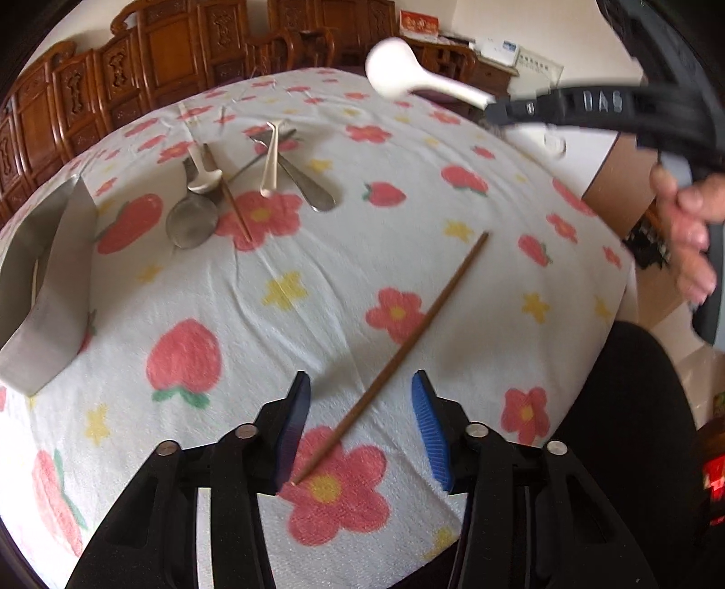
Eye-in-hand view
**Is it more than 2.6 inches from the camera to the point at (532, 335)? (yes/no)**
Yes

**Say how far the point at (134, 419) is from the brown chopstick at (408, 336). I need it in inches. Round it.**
6

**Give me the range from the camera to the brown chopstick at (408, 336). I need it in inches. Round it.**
6

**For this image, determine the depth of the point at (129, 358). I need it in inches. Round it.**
5

